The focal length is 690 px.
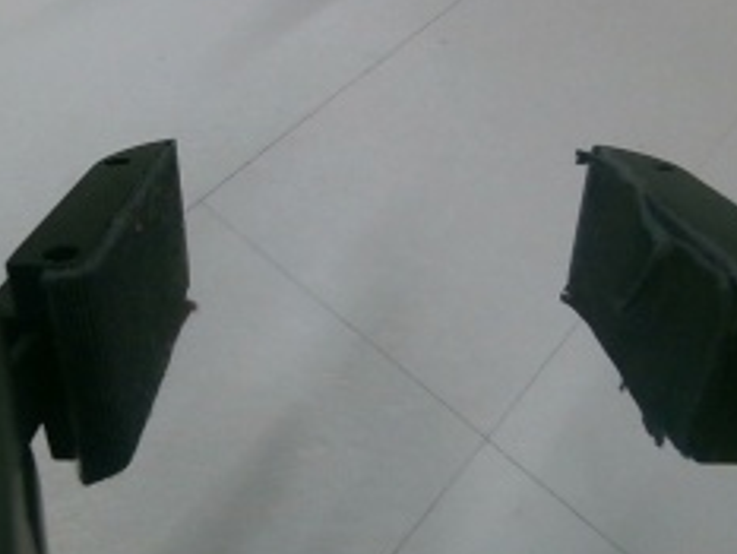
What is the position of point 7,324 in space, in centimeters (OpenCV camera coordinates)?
(-4.4, 0.6, 8.1)

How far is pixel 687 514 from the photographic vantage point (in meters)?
0.15

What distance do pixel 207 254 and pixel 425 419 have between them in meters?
0.07

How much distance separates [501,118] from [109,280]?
0.15m

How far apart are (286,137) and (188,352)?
0.07m

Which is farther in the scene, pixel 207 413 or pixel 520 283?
pixel 520 283

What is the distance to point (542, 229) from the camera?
18.2 cm

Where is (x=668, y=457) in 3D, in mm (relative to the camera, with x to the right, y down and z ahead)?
(65, 39, 154)

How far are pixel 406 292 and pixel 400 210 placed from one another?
0.081 ft

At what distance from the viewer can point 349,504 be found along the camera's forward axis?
143mm

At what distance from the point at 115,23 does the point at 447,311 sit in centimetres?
13.9

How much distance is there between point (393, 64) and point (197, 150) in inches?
2.60

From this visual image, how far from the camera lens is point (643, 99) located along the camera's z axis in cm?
20.8

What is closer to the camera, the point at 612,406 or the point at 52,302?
the point at 52,302

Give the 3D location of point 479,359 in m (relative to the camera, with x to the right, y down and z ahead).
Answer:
(0.026, 0.019, 0.162)

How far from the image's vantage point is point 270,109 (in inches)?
7.72

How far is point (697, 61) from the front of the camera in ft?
0.72

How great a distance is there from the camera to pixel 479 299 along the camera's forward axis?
170mm

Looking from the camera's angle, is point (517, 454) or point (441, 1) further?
point (441, 1)

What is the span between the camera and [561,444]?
153 millimetres

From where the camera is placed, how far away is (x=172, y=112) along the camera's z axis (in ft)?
0.64

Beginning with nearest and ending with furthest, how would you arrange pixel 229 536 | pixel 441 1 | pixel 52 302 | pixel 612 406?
pixel 52 302 → pixel 229 536 → pixel 612 406 → pixel 441 1

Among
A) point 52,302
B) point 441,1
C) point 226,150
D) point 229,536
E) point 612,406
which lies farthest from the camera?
point 441,1
